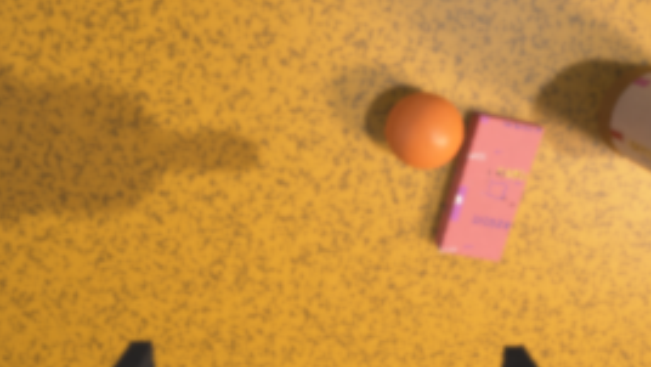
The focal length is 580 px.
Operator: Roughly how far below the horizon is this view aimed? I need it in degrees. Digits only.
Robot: 70
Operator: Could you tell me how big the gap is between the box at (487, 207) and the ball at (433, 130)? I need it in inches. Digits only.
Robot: 0.4
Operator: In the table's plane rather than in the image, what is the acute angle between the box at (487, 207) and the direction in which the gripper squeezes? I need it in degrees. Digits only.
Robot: 78
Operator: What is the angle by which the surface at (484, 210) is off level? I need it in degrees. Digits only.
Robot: 0
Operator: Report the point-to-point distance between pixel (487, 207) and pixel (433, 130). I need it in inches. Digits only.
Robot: 2.8
